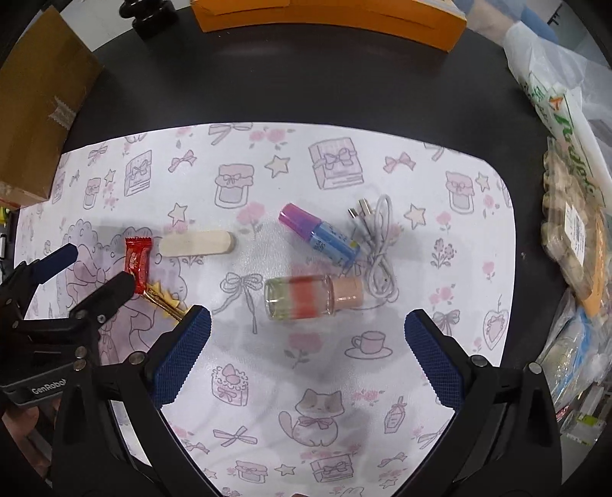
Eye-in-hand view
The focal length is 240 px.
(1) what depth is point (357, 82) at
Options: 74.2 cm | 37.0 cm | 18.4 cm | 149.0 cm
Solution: 18.4 cm
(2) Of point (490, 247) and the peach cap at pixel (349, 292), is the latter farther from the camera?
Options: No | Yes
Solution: No
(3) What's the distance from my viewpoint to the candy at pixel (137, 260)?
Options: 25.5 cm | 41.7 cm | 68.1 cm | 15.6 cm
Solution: 15.6 cm
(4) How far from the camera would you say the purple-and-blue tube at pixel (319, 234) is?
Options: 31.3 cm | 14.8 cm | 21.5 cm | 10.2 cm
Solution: 14.8 cm
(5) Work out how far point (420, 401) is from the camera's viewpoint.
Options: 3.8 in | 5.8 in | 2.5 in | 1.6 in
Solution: 5.8 in
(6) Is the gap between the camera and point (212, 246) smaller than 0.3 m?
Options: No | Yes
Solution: Yes
